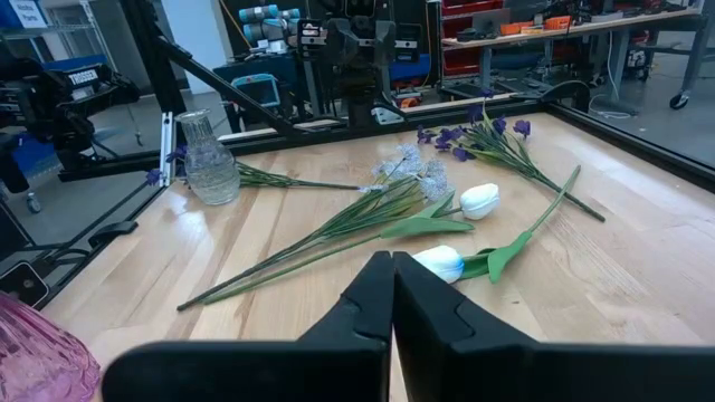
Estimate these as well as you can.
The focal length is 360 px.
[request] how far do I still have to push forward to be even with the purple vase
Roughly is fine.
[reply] 4 in.
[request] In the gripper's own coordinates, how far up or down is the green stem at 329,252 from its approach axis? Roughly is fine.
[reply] The TCP, moving up or down in the end effector's frame to center on the green stem at 329,252, needs to go 5 in down.
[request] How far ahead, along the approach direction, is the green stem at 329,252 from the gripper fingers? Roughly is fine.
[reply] It's 10 in.
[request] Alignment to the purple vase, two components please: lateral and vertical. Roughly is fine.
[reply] Move the gripper 9 in left and 5 in down.
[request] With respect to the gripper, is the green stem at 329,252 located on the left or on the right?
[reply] Hmm, left.
